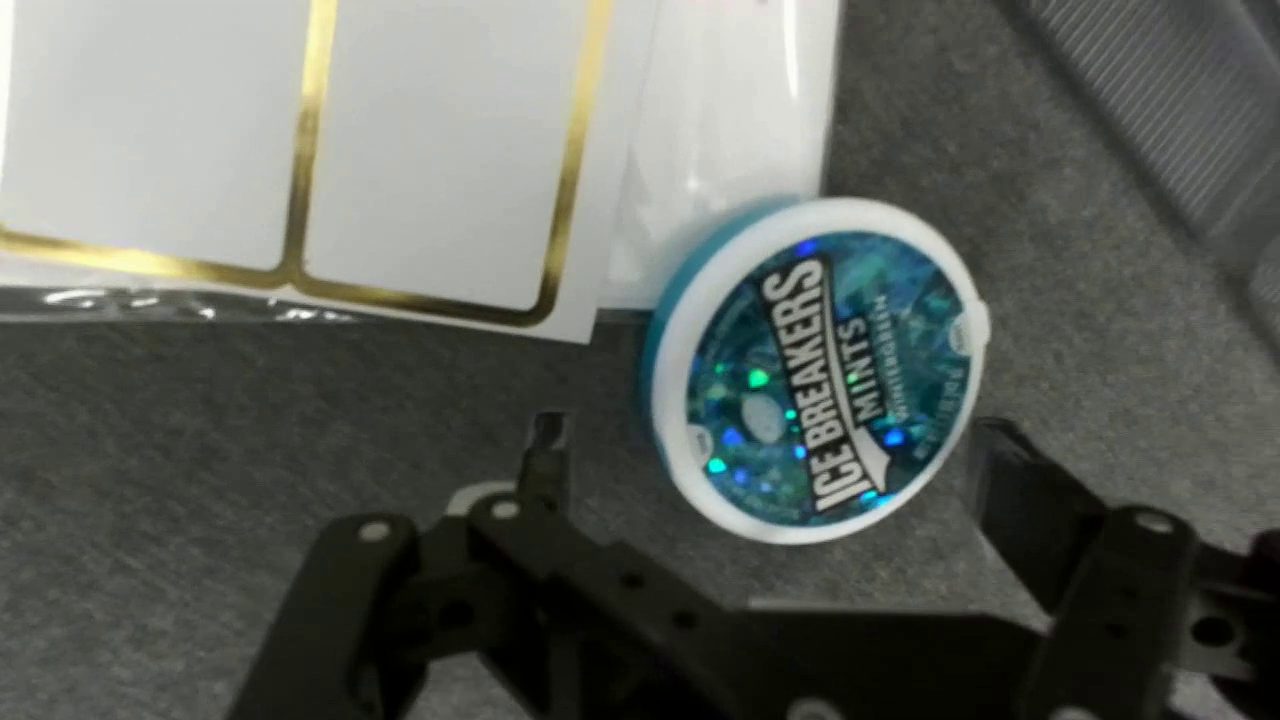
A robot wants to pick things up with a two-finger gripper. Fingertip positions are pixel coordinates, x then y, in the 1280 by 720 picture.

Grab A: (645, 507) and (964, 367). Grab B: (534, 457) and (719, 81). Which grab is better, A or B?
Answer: A

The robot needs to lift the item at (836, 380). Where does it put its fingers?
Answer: [[703, 528], [888, 194]]

